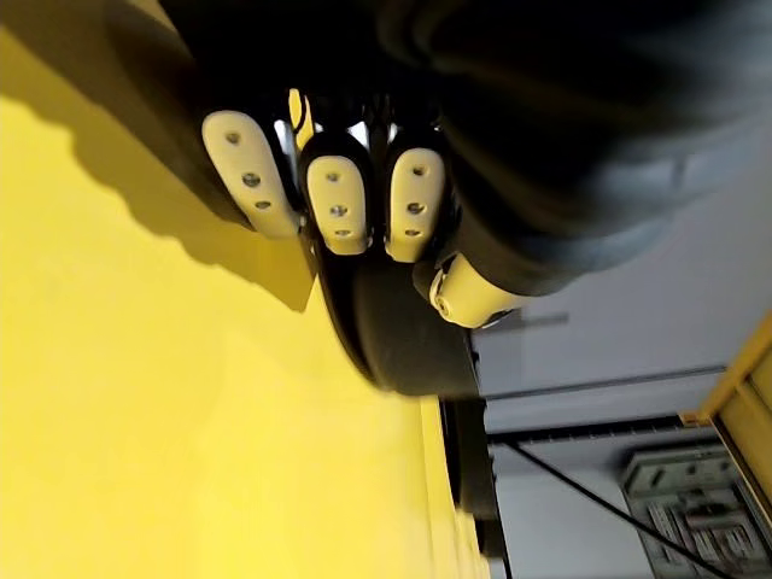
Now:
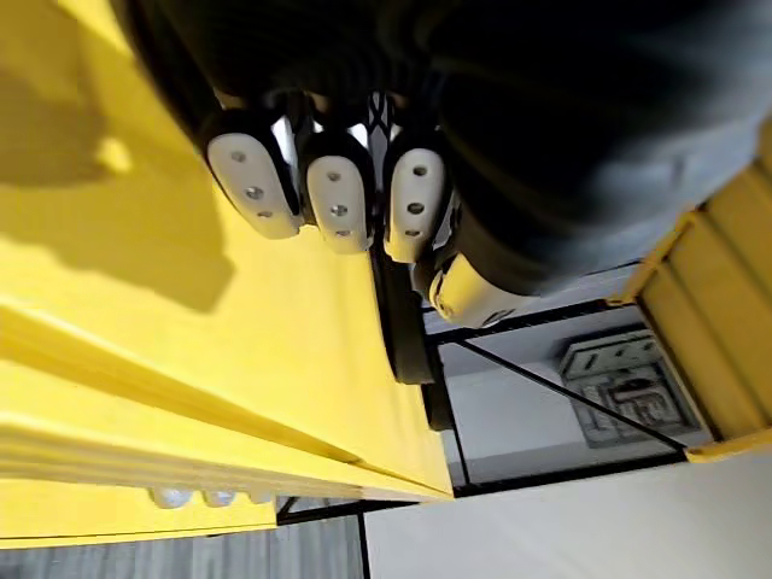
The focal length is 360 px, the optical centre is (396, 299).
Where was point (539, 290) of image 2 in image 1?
on the gripper
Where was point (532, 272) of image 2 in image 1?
on the gripper
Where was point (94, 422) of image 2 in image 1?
out of view
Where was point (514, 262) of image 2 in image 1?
on the gripper
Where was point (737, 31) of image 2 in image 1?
on the gripper
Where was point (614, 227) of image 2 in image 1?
on the gripper
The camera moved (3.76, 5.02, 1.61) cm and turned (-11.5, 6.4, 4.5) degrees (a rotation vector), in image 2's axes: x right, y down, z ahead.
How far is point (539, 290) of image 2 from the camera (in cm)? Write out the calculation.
In image 1: it moves with the camera, so can't triangulate
Depth by eye ≈ 7.8 cm
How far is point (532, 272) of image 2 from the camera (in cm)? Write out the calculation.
In image 1: it moves with the camera, so can't triangulate
Depth by eye ≈ 7.0 cm
